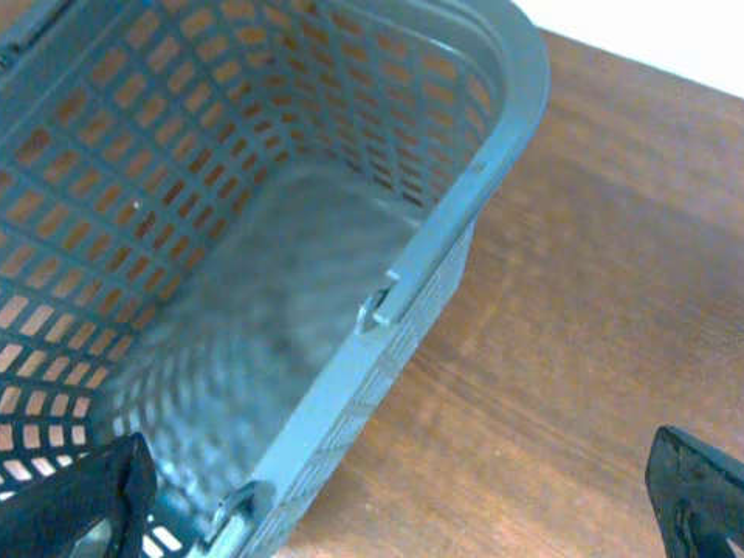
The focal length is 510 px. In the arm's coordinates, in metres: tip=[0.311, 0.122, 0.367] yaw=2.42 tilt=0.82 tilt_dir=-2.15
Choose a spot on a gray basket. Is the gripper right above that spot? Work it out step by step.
Gray basket: at (205, 177)
Where the gripper would land: (462, 465)
Error right in the picture ≈ -0.224 m
Error up in the picture ≈ 0.244 m
Picture right, in the arm's axes = (cos(yaw), sin(yaw)) = (cos(2.42), sin(2.42)) = (-0.751, 0.661)
Picture up, in the arm's axes = (-sin(yaw), cos(yaw)) = (-0.661, -0.751)
Move = error right × picture right + error up × picture up = -0.224 × (-0.751, 0.661) + 0.244 × (-0.661, -0.751) = (0.007, -0.331) m
Goal = tip + move = (0.311, 0.122) + (0.007, -0.331) = (0.318, -0.209) m
Distance to move = √(0.007² + (-0.331)²) = 0.331 m
Lined up (within 0.02 m)? 0.331 ≥ 0.02, so no
